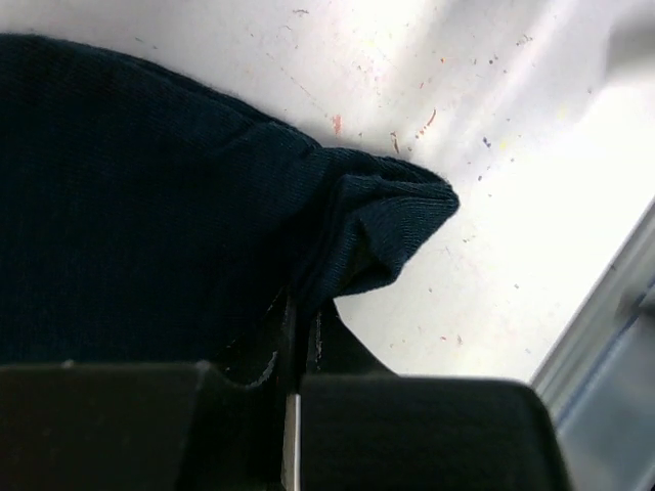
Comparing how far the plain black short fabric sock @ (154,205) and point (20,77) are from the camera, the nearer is point (20,77).
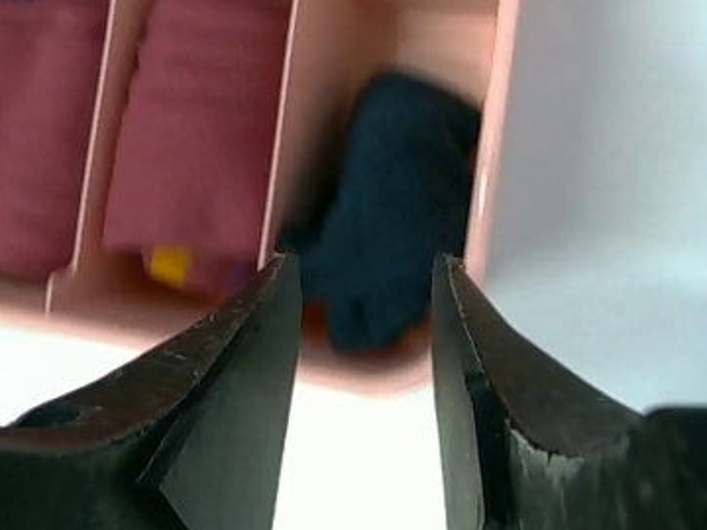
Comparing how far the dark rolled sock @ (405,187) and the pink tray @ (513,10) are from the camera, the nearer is the pink tray.
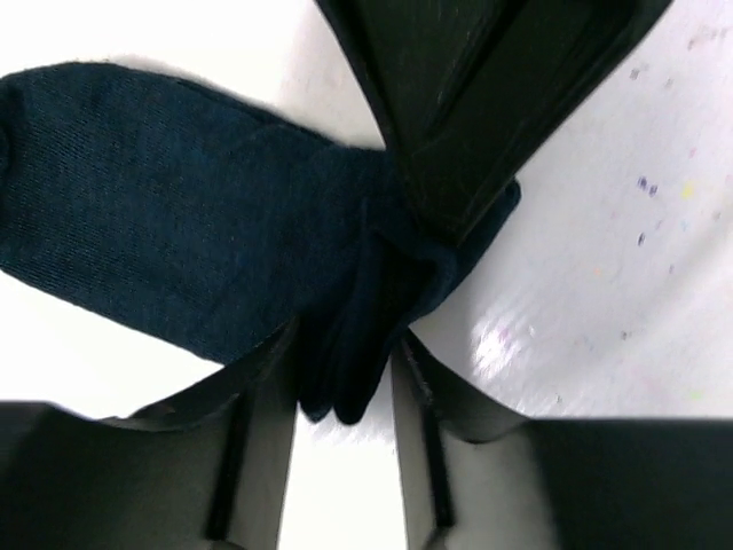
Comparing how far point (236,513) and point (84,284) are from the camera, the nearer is point (236,513).
